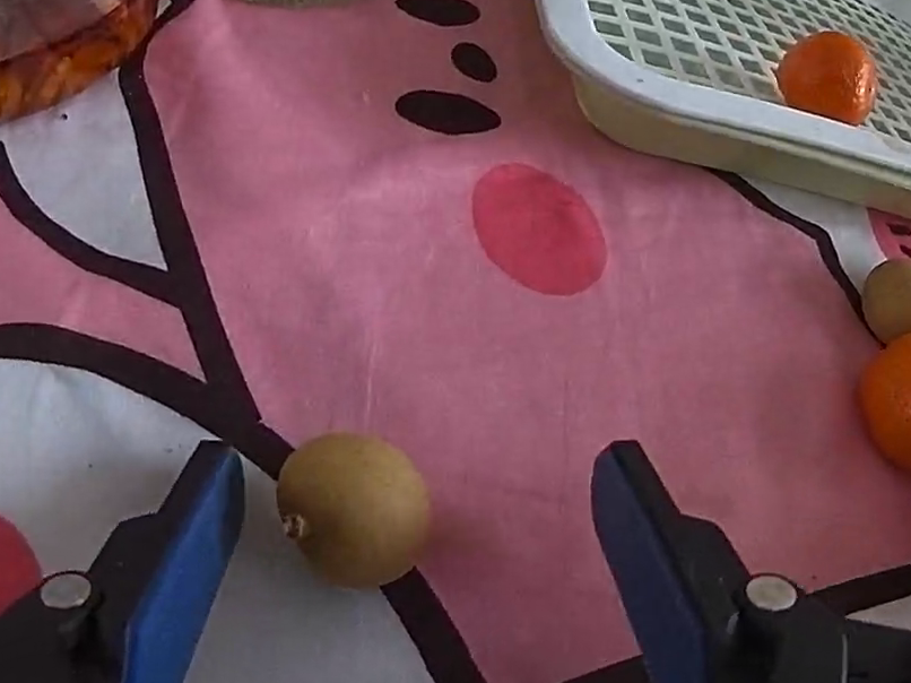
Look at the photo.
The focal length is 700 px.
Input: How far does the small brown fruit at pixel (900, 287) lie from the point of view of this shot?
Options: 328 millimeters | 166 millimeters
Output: 166 millimeters
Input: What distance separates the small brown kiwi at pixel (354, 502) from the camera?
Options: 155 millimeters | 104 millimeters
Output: 104 millimeters
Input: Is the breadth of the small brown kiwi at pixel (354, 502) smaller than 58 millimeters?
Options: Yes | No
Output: Yes
